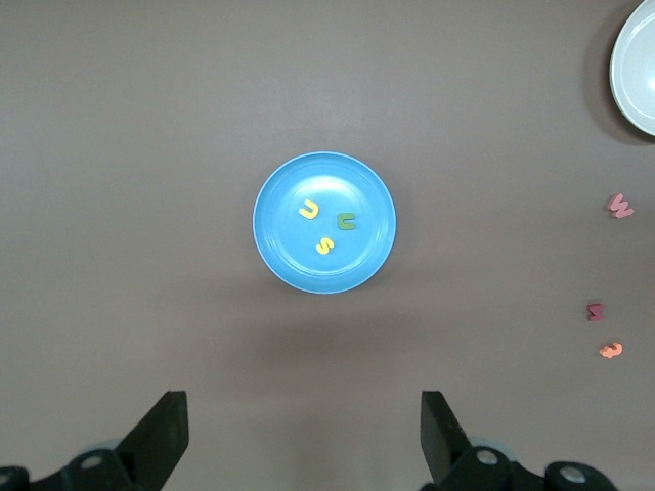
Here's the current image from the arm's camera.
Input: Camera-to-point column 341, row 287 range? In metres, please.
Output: Around 0.566 m.
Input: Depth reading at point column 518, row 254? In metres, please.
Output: Around 0.582 m.
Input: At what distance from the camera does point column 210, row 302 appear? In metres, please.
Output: Around 0.590 m.
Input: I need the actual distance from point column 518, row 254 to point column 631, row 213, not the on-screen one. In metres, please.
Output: Around 0.172 m.
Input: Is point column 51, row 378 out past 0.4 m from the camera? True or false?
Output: True.
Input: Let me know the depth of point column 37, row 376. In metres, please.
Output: Around 0.606 m.
